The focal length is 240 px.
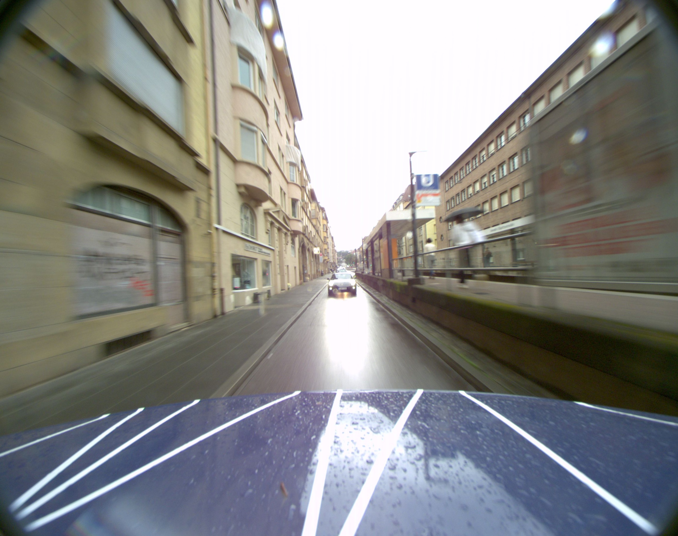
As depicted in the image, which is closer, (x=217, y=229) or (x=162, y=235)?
(x=162, y=235)

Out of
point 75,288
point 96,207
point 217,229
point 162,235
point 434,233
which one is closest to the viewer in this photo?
point 75,288

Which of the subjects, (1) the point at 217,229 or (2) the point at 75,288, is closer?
(2) the point at 75,288

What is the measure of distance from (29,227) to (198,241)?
3.95 m

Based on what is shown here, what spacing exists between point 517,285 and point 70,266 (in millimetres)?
6765

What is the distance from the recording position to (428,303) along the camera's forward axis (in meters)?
5.53

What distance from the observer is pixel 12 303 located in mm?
3076

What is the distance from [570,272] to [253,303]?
36.6ft

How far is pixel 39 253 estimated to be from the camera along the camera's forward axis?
3.39 meters

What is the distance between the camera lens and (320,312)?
930 centimetres

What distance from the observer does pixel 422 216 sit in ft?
32.9

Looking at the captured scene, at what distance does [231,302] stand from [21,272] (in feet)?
19.9

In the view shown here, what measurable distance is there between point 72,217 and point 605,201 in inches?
274

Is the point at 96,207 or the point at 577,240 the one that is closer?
the point at 577,240

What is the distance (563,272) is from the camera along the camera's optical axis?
7.69ft

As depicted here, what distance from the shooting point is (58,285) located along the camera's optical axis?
3.58m

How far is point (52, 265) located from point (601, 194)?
21.7ft

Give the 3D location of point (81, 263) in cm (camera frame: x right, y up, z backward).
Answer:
(-447, 13, -412)

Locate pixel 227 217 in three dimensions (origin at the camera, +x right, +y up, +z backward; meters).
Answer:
(-4.31, 2.03, -9.09)

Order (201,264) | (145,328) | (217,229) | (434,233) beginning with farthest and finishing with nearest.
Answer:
1. (434,233)
2. (217,229)
3. (201,264)
4. (145,328)

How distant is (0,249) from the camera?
3003mm

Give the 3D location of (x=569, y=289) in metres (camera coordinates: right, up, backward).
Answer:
(2.20, -0.18, -2.29)

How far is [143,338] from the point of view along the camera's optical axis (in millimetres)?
5050
